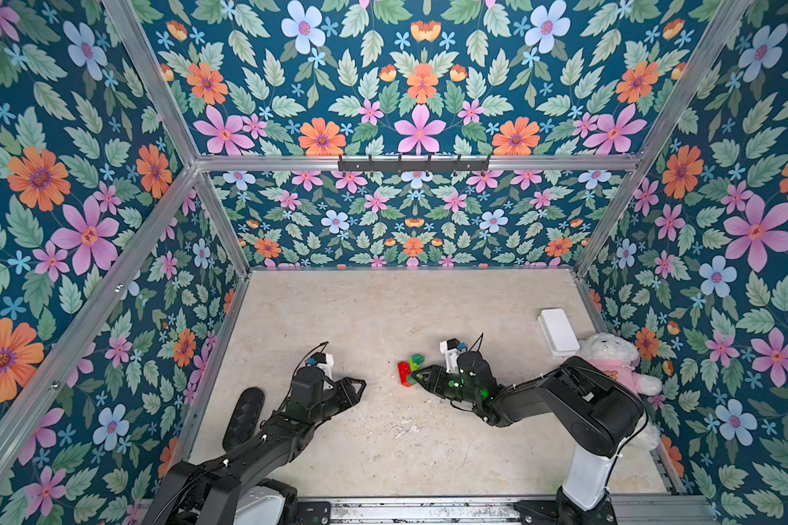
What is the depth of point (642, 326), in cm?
97.3
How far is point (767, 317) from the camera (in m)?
0.65
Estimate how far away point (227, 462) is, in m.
0.48
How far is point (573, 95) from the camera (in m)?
0.83
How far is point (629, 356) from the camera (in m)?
0.92
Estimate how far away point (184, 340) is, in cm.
95.1
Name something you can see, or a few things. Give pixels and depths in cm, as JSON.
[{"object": "black hook rail", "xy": [399, 165], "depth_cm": 94.5}]
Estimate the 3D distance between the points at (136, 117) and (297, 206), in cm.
42.0
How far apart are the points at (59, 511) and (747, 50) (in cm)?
151.0
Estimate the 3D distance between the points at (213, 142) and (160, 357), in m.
0.56
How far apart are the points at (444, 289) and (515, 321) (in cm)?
24.5
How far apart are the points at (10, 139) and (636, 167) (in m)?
1.29
